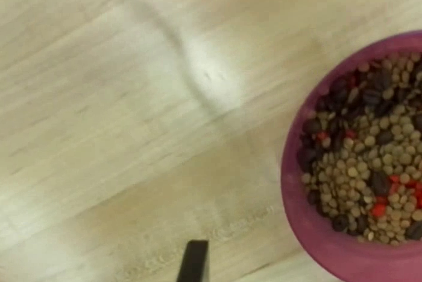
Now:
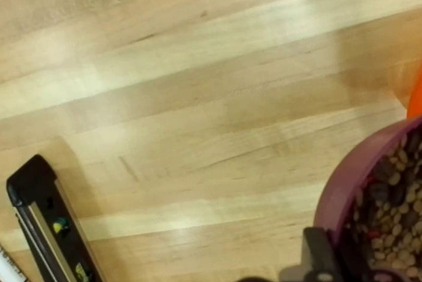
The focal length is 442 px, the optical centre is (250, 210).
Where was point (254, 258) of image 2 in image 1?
out of view
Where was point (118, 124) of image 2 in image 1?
out of view
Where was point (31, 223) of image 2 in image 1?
out of view
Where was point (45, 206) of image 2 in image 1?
out of view
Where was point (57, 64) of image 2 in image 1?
out of view
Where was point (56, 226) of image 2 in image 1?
out of view
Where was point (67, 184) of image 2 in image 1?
out of view
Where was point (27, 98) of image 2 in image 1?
out of view
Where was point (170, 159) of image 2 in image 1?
out of view
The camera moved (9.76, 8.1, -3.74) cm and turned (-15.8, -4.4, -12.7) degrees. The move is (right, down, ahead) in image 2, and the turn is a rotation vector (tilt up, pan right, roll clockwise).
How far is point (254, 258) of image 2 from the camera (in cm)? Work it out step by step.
Match in image 1: out of view, so can't triangulate
Depth ≈ 39.9 cm
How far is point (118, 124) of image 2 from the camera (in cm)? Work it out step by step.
Match in image 1: out of view, so can't triangulate
Depth ≈ 34.4 cm
